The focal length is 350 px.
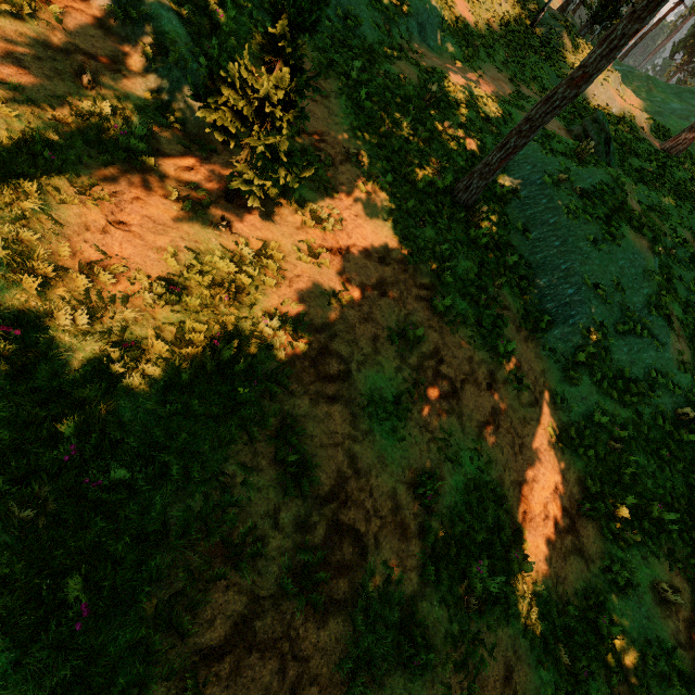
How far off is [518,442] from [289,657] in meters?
6.69

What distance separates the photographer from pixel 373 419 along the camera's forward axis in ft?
21.3

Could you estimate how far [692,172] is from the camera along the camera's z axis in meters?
21.0

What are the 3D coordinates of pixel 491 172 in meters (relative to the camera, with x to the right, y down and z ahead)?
(4.37, -5.33, 10.55)

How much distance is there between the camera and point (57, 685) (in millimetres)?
3129

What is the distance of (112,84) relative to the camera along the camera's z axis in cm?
634

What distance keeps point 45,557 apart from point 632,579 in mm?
11160

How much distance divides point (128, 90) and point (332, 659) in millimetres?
9893

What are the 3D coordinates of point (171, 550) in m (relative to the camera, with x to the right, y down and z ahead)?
(-2.02, 2.32, 3.97)

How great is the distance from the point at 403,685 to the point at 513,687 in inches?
89.5

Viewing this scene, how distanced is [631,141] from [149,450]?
95.6ft

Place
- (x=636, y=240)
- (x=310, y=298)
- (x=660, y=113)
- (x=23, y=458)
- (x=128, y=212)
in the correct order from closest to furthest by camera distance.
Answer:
(x=23, y=458) → (x=128, y=212) → (x=310, y=298) → (x=636, y=240) → (x=660, y=113)

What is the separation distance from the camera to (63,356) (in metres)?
4.30

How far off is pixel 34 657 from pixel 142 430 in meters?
2.16

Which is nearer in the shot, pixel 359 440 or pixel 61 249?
pixel 61 249

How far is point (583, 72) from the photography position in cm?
841

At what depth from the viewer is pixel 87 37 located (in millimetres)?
6406

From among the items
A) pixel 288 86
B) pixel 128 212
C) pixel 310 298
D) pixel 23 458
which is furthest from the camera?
pixel 310 298

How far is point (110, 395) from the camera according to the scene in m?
4.32

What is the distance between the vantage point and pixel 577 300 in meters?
11.0

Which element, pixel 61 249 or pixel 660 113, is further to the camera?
pixel 660 113

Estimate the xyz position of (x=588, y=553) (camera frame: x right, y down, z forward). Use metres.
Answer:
(5.59, 4.78, 8.08)
